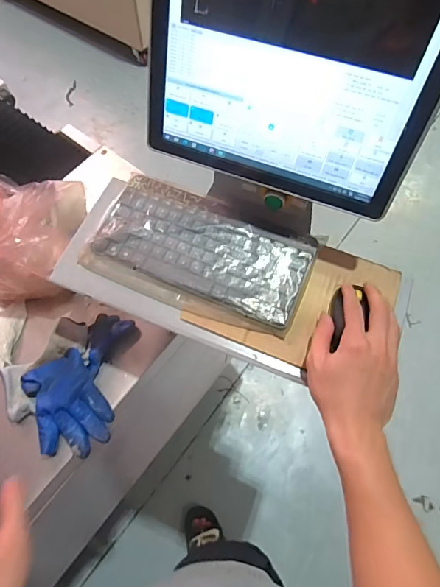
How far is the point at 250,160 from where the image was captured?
522 millimetres

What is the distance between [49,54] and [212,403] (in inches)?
71.13

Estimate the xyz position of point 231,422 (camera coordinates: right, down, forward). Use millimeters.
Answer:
(33, 411, 1475)

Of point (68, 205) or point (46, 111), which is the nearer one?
point (68, 205)

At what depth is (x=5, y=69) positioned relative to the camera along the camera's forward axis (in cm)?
189.6

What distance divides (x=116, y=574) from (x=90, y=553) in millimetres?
105

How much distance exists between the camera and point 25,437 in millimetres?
642

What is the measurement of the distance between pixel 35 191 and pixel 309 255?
437 mm

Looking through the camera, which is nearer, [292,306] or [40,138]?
[292,306]

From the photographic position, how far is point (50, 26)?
2043 mm

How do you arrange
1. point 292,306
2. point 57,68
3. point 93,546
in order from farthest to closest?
1. point 57,68
2. point 93,546
3. point 292,306

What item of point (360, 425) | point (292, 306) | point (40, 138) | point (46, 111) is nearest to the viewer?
point (360, 425)

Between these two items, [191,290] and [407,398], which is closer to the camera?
[191,290]

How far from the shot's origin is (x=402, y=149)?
1.475 ft

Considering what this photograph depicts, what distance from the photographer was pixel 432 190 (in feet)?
5.562

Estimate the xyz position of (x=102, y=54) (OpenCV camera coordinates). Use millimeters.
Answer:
(-580, -1183, 2046)

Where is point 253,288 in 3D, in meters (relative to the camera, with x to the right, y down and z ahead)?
(0.041, -0.009, 0.559)

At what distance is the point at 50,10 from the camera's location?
206.5 centimetres

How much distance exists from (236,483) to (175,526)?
0.217 metres

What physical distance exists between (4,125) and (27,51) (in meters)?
1.484

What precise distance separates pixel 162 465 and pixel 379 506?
1.074 metres

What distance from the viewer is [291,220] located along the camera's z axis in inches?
22.87

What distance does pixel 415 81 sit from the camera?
404 millimetres
